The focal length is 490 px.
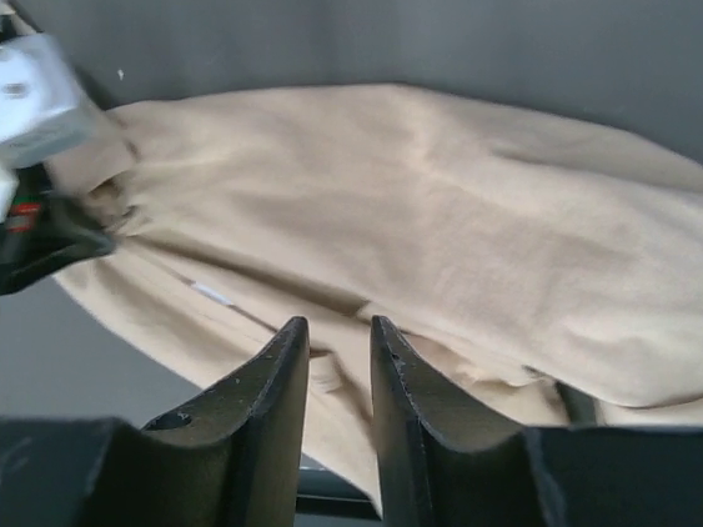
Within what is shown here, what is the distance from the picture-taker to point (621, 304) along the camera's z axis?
282mm

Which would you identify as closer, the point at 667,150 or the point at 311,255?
the point at 667,150

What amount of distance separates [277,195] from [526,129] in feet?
0.512

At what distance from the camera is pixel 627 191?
0.870 feet

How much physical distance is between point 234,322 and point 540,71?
254mm

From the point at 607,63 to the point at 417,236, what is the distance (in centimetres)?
13.7

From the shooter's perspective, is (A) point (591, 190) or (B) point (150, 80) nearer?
(A) point (591, 190)

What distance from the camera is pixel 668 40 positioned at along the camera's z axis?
24.2 cm

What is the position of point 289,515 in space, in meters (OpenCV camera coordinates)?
(-0.013, 0.051, 0.099)

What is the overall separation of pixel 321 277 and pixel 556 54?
19.0 centimetres

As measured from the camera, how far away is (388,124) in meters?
0.288

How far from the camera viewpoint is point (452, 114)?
0.910 ft

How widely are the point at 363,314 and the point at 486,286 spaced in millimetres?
81

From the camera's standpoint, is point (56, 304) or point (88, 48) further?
point (56, 304)

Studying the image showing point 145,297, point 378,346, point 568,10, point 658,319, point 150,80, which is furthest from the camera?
point 145,297

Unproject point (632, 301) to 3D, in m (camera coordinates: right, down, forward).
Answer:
(0.162, 0.022, 0.280)

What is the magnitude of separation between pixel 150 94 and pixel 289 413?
29.3cm

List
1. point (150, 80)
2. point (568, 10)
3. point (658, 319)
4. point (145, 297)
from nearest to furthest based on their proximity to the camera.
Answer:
point (568, 10)
point (658, 319)
point (150, 80)
point (145, 297)

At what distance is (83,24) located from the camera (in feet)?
1.052

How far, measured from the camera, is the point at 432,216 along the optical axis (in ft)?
0.974

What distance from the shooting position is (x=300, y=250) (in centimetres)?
32.5

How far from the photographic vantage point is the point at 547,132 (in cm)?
26.7

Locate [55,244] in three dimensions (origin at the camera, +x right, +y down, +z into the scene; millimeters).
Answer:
(-175, -11, 286)
